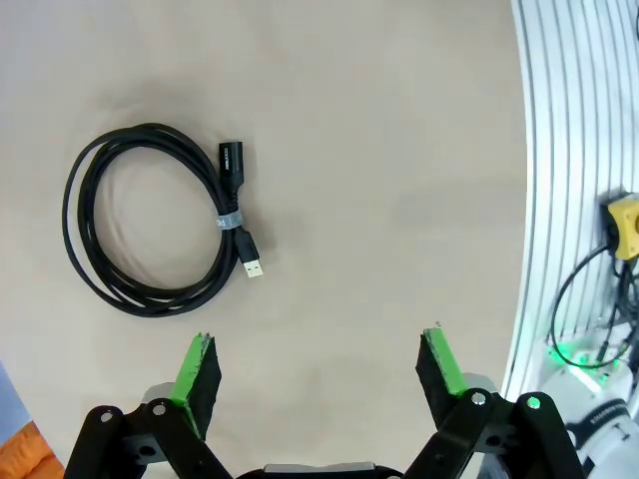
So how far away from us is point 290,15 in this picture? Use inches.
9
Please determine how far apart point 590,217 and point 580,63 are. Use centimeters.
22
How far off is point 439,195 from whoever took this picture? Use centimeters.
26
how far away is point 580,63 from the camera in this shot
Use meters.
0.36
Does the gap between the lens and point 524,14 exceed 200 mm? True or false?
True.
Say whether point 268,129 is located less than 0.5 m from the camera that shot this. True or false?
True.
